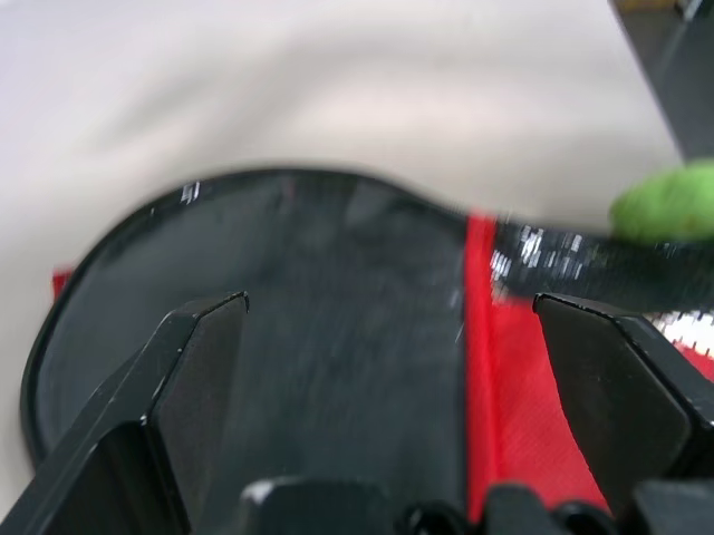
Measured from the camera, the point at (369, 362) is 6.8 inches away.
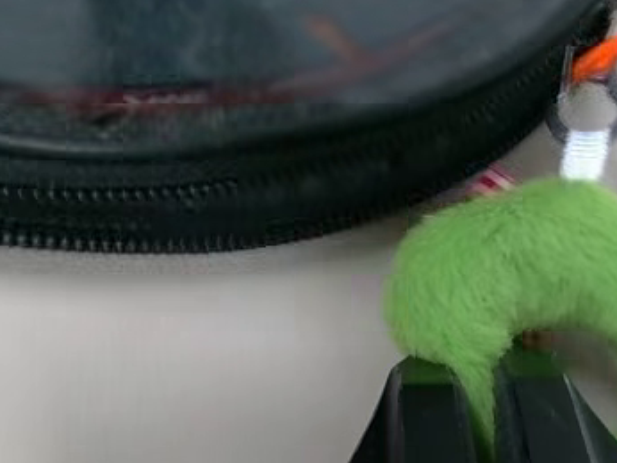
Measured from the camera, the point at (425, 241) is 3.6 inches away.
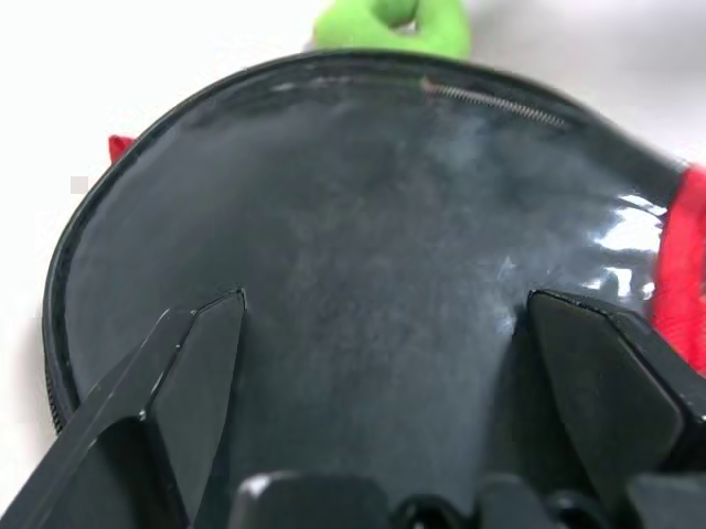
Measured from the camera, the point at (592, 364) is 3.0 inches away.
